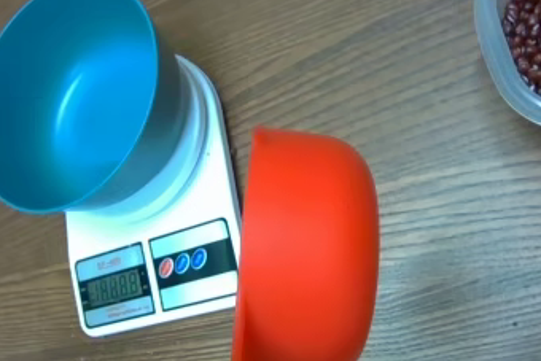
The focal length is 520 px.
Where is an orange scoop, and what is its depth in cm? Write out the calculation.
Pixel: (309, 225)
Opposite edges: (236, 314), (369, 325)
Apparent size = √((369 - 236)² + (325 - 314)²) = 133 px
Real size ≈ 2.7 cm
Depth = focal length × real size / apparent size = 520 × 2.7 / 133 = 10.6 cm
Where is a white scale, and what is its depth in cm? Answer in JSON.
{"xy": [155, 244], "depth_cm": 38.9}
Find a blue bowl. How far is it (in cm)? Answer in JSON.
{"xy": [77, 104], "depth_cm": 42.0}
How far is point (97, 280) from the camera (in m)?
0.410
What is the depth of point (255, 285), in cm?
10.0
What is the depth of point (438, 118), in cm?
33.9
